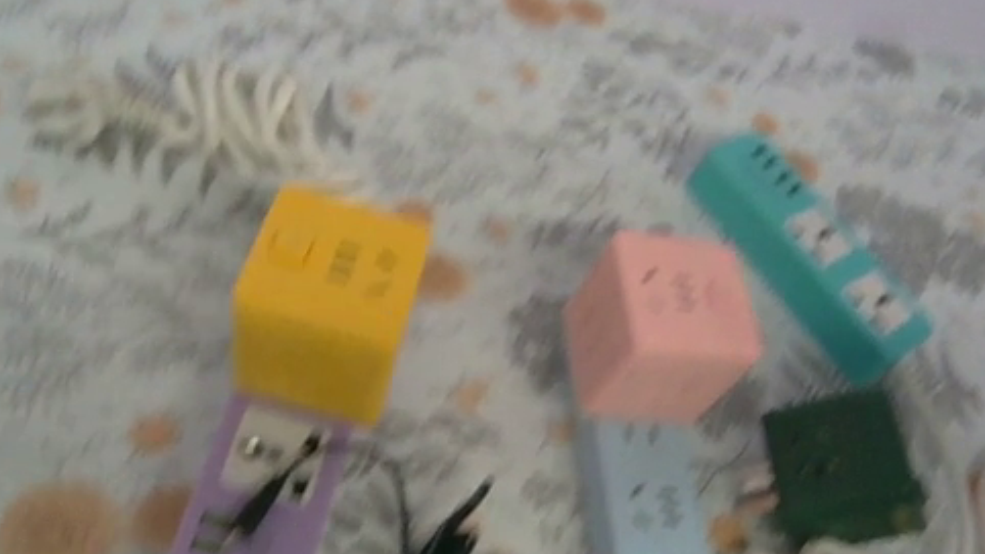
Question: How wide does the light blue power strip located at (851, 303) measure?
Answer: Probably around 5.5cm.

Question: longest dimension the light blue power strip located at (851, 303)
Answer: Approximately 15.7cm.

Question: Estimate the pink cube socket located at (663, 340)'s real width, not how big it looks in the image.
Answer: Just about 8.7cm.

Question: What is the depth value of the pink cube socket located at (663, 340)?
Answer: Roughly 34.8cm from the viewpoint.

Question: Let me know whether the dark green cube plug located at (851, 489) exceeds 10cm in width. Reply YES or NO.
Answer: NO

